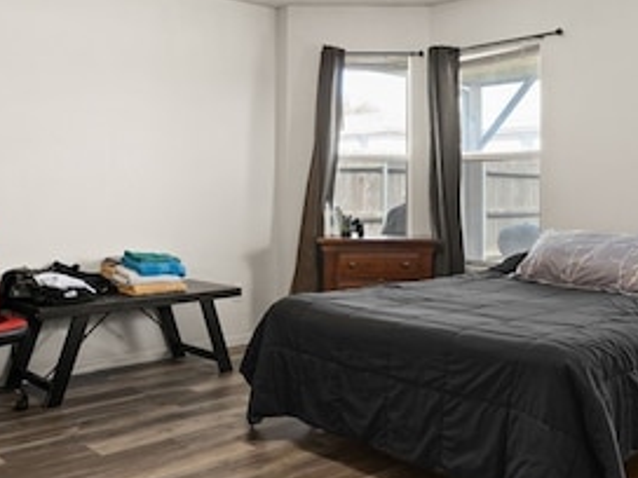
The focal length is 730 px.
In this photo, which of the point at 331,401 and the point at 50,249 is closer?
the point at 331,401

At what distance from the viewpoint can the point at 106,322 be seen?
16.2 ft

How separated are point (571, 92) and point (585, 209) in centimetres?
79

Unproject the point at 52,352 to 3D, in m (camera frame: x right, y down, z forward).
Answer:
(-1.66, 0.70, 4.72)

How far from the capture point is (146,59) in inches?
197

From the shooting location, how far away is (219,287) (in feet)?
15.4

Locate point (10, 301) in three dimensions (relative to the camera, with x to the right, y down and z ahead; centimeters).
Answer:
(-171, 33, 418)

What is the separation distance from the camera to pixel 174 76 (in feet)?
16.9

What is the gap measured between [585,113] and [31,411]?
12.3 ft

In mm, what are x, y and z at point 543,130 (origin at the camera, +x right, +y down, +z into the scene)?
(1548, -758, 4904)

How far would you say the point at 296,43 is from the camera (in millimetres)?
5538

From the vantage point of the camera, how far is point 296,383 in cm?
344

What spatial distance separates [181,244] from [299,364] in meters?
2.13

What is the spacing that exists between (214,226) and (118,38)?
150 cm

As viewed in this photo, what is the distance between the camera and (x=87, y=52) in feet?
15.5

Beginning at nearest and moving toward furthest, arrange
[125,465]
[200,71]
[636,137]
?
[125,465], [636,137], [200,71]

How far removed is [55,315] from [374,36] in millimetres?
3118

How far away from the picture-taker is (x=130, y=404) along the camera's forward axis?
411cm

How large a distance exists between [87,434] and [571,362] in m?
2.33

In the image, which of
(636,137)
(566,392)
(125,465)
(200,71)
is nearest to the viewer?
(566,392)

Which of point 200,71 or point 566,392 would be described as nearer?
point 566,392

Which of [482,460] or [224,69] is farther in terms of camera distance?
[224,69]

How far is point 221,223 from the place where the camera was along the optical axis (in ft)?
18.0
